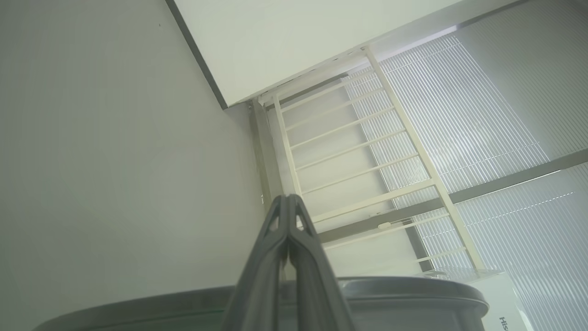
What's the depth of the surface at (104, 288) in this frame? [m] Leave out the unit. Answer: 0.46
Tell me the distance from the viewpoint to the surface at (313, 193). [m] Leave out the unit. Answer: 1.48
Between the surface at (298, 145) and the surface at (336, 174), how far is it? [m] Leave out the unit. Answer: 0.34
